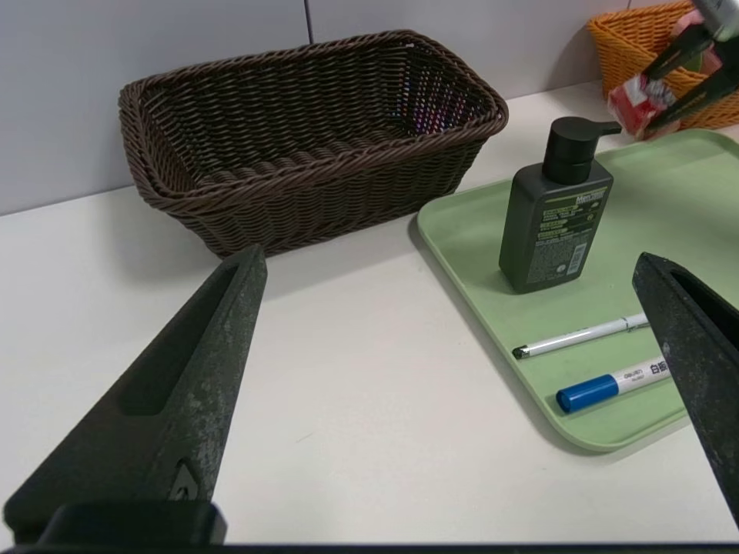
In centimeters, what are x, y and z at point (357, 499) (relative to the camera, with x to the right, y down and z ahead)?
(-0.6, 13.2, 29.3)

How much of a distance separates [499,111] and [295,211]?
18.5 centimetres

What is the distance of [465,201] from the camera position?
0.466 metres

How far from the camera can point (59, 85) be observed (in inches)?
17.48

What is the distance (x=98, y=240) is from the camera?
1.546 ft

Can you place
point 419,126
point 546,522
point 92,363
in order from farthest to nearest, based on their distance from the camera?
point 419,126 → point 92,363 → point 546,522

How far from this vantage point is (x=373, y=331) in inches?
14.86

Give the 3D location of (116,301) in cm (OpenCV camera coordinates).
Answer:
(-20.4, 2.0, 41.8)

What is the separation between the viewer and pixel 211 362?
8.9 centimetres

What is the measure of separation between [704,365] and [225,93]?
0.477 meters

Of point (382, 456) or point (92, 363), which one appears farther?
point (92, 363)

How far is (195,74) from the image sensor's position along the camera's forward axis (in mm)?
460

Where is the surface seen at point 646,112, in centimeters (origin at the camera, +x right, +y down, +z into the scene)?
(23.2, -13.8, 39.6)

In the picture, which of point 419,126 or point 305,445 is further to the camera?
point 419,126

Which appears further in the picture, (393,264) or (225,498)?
(393,264)

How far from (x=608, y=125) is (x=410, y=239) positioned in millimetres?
190

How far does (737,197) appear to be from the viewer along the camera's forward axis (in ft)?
1.494

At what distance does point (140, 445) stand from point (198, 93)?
1.517 ft

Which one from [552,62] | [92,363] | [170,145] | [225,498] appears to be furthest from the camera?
[552,62]

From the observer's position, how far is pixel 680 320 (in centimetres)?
9.8

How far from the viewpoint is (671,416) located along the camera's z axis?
30.3cm

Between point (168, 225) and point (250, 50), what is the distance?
0.595ft

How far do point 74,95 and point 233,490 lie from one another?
368 mm
